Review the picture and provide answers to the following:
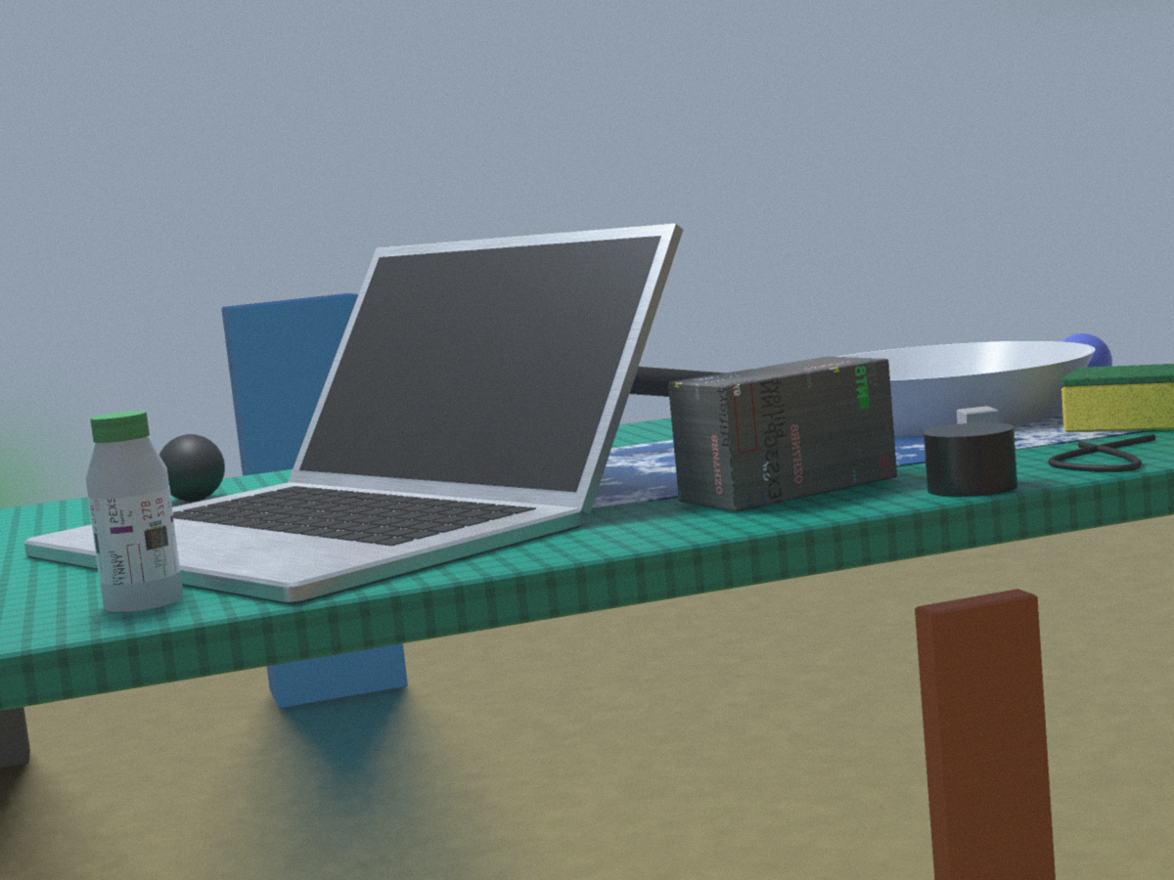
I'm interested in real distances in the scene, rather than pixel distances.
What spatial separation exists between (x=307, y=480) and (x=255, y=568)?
307mm

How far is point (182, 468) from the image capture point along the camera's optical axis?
1276 millimetres

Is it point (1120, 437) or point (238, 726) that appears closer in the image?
point (1120, 437)

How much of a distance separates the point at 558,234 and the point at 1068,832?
209.6cm

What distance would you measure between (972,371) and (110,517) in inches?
30.86

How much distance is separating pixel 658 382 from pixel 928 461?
30.7 centimetres

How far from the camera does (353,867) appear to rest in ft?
10.08

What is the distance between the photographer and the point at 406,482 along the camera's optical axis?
1.17 meters

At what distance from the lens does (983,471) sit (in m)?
1.01

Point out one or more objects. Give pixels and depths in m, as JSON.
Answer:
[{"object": "laptop", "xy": [440, 418], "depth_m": 1.173}]

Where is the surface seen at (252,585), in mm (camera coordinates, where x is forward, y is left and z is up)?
(924, 180, -78)

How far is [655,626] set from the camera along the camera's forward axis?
4596 mm

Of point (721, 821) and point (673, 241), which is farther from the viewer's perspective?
point (721, 821)

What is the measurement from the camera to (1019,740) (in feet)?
8.61

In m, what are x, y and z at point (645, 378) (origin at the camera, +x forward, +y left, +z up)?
(1.293, -0.044, 0.046)

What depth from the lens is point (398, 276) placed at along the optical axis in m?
1.28

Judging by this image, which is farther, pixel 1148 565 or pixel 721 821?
pixel 1148 565

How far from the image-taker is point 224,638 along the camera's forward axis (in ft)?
2.91
